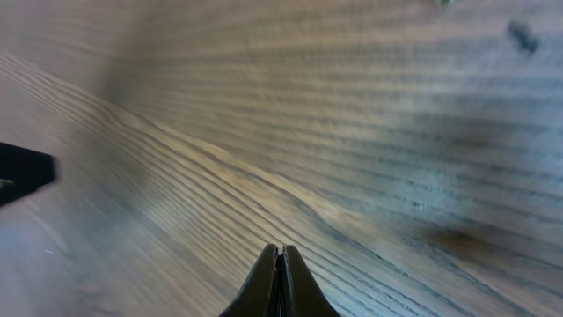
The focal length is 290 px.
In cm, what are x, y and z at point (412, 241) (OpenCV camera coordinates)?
(5.4, 3.4, 11.5)

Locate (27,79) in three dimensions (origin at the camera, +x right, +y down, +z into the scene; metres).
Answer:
(-0.345, -0.107, 0.389)

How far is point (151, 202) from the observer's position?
216mm

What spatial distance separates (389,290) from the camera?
120 millimetres

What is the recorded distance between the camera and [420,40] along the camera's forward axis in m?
0.117

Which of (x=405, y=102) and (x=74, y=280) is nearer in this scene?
(x=405, y=102)

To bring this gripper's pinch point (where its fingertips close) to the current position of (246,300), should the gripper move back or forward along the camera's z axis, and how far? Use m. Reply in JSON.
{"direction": "back", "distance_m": 0.035}

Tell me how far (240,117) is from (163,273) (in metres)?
0.129

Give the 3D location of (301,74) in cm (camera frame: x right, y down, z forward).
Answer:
(1.2, -4.3, 14.8)

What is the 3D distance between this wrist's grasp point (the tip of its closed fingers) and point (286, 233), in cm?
5.5

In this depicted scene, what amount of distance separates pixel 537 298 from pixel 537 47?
0.084 metres

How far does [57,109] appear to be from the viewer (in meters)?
0.326

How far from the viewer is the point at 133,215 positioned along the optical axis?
230 mm

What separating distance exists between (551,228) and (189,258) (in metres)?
0.183

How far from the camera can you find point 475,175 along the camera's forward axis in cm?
10.4

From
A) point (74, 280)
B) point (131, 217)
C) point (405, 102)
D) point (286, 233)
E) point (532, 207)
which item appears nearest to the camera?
point (532, 207)

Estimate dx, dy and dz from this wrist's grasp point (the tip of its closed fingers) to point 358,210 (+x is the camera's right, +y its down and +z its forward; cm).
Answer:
(3.6, -1.1, 3.4)

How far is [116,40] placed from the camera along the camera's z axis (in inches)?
10.10

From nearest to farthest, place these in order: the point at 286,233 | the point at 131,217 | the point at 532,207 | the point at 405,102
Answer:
the point at 532,207
the point at 405,102
the point at 286,233
the point at 131,217

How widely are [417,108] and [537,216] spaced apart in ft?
0.178

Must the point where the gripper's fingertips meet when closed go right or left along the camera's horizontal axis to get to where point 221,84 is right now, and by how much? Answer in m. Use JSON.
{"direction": "left", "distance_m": 0.036}

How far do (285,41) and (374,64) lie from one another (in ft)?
0.170

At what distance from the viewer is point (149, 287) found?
0.704 feet

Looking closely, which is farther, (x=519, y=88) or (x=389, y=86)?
(x=389, y=86)

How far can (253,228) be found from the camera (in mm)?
161

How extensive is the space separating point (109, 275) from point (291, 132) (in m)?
0.218

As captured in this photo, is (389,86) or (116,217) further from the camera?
(116,217)
